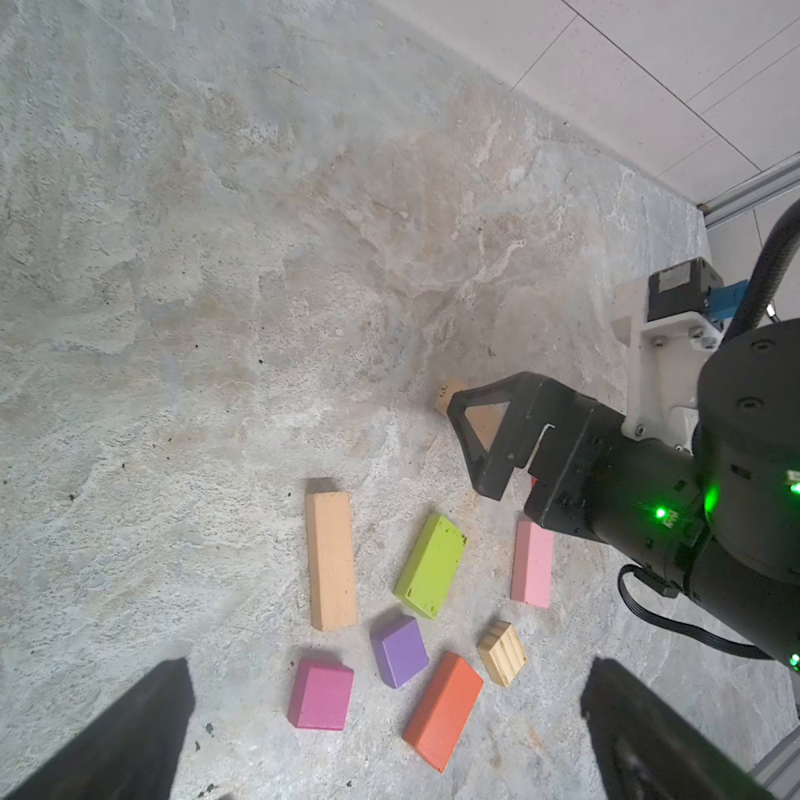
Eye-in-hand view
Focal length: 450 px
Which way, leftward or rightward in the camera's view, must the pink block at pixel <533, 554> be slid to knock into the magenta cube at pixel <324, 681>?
Leftward
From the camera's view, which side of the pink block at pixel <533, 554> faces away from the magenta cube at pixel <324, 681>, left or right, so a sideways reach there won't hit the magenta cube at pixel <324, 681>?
Right
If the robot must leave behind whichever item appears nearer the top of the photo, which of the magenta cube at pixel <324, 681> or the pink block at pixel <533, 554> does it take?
The magenta cube
